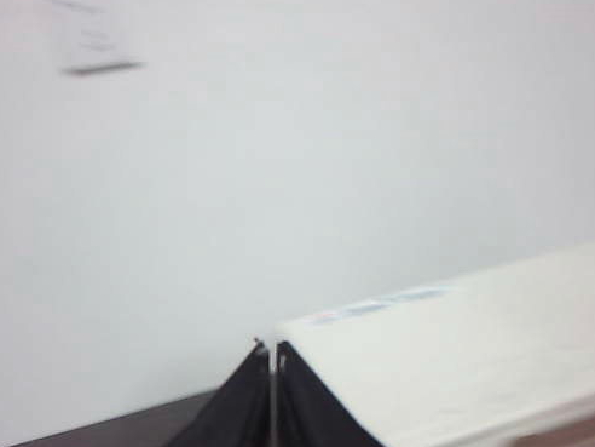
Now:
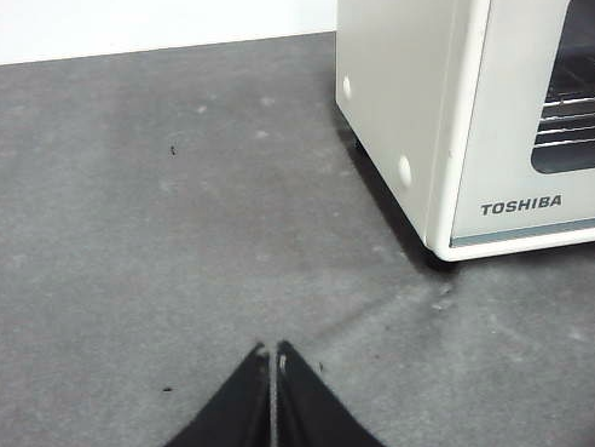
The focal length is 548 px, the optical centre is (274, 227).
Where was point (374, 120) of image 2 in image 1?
out of view
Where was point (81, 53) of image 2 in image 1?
[77, 424]
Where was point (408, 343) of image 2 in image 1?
out of view
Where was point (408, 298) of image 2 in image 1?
out of view
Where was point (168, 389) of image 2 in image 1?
out of view
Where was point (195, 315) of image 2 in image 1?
out of view
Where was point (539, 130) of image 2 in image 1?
out of view
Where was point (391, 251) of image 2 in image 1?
out of view
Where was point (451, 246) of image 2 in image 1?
out of view
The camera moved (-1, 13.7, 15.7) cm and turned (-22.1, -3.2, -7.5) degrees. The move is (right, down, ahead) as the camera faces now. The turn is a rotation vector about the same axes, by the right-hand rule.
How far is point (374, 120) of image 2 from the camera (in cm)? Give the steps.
Same point in image 1: out of view, so can't triangulate
Estimated depth ~ 34.3 cm
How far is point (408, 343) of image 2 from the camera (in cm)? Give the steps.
Same point in image 1: out of view, so can't triangulate
Estimated depth ~ 27.0 cm
